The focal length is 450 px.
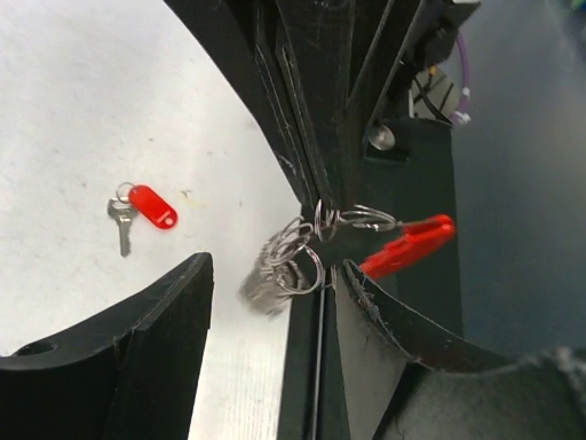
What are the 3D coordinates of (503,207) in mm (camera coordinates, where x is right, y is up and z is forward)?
(227, 13, 488)

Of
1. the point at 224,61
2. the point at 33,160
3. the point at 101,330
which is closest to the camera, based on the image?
the point at 101,330

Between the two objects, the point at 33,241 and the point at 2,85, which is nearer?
the point at 33,241

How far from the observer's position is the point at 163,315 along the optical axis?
0.308 ft

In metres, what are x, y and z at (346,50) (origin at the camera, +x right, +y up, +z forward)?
(0.012, 0.038, 0.102)

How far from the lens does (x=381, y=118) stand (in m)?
0.474

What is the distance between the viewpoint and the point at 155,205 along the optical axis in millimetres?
385

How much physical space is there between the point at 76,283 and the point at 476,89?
0.485m

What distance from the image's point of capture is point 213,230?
0.395 metres

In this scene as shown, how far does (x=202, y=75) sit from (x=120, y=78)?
0.257 ft

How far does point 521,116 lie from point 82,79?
49.4cm

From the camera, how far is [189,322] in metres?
0.116

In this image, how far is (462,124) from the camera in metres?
0.517

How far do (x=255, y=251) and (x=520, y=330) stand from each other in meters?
0.268

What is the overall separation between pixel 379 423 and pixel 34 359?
0.179 feet

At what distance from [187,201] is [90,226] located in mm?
82

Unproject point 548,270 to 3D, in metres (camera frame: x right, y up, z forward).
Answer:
(0.268, -0.053, 0.472)

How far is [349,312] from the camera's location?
11.3 cm

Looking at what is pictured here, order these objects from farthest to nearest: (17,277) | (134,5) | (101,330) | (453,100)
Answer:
(453,100)
(134,5)
(17,277)
(101,330)

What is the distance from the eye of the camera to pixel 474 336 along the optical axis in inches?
16.62

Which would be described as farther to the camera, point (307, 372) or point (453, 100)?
point (453, 100)

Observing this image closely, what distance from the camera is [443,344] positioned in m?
0.080

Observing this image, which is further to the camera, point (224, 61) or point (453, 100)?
point (453, 100)
